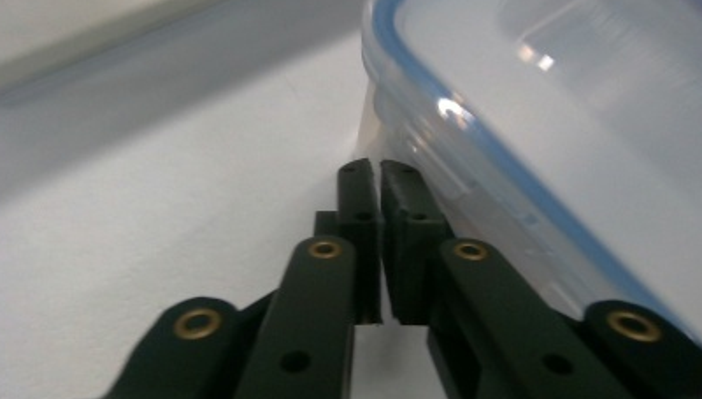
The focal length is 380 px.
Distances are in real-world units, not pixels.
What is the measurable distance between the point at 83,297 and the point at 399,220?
0.101 meters

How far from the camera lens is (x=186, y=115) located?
0.145 meters

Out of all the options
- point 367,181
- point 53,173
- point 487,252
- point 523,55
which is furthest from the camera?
point 523,55

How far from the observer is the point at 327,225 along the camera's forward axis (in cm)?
9.3

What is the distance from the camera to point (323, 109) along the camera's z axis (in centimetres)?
15.3

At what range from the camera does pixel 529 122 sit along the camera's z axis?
6.82 inches

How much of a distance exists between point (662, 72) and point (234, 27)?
0.206 metres

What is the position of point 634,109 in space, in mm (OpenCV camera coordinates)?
(134, -42, 179)

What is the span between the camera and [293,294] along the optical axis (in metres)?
0.065

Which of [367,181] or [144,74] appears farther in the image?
[144,74]

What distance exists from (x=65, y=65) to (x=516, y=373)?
17.5cm

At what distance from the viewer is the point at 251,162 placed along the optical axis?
5.52 inches

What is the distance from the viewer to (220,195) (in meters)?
0.134

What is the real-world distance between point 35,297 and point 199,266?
0.048 metres

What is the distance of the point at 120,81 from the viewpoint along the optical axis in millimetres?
147

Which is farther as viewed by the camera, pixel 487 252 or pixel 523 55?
pixel 523 55

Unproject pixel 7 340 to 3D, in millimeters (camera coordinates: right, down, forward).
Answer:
(-99, 41, 109)

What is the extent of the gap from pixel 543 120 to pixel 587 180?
0.033 meters

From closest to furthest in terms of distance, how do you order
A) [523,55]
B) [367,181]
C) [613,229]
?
[367,181]
[613,229]
[523,55]

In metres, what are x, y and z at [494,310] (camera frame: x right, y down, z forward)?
(0.023, 0.018, 0.061)

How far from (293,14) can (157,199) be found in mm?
100

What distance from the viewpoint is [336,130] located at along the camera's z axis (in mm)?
150
